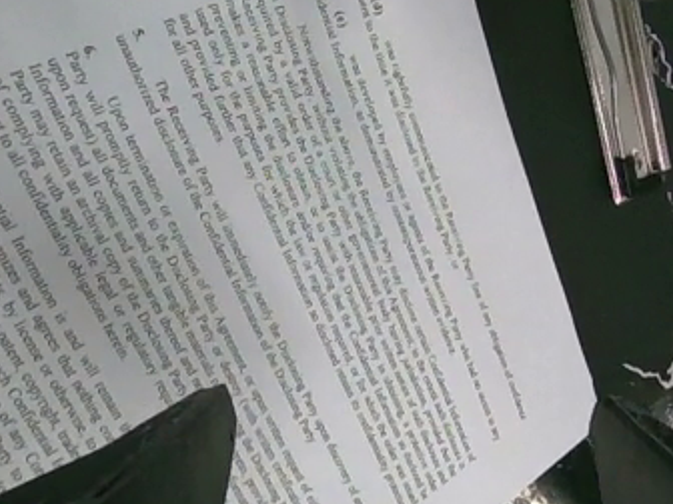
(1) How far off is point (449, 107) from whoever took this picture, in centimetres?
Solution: That's 25.0 cm.
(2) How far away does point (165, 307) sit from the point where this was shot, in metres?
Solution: Looks like 0.206 m.
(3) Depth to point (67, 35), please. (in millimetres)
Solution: The depth is 193 mm.
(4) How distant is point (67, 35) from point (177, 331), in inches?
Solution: Approximately 3.0 in.
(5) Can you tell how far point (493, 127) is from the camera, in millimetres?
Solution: Roughly 259 mm from the viewpoint.
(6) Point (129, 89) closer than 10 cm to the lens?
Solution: no
